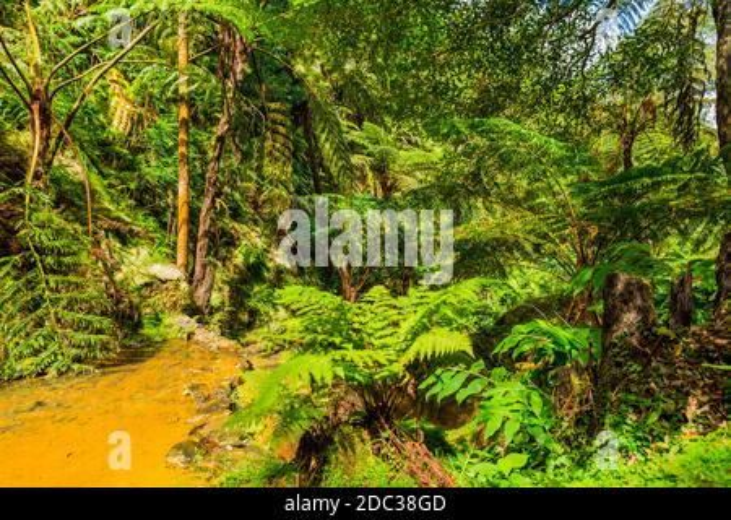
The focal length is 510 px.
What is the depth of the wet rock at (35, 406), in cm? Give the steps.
Edges: (20, 411), (46, 402)
Real size ≈ 16.4 cm
Size in the image = √((46 - 20)² + (411 - 402)²) = 28 px
Depth = focal length × real size / size in the image = 510 × 16.4 / 28 = 298.7 cm
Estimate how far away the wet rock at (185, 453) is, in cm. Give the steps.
Edges: (166, 454), (200, 454)
Real size ≈ 17.0 cm
Size in the image = 200 - 166 = 34 px
Depth = focal length × real size / size in the image = 510 × 17.0 / 34 = 255.0 cm
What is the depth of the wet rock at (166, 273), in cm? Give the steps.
Edges: (148, 272), (182, 272)
Real size ≈ 37.1 cm
Size in the image = 182 - 148 = 34 px
Depth = focal length × real size / size in the image = 510 × 37.1 / 34 = 556.5 cm
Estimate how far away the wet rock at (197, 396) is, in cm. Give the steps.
Edges: (188, 384), (205, 402)
Real size ≈ 16.7 cm
Size in the image = √((205 - 188)² + (402 - 384)²) = 25 px
Depth = focal length × real size / size in the image = 510 × 16.7 / 25 = 340.7 cm
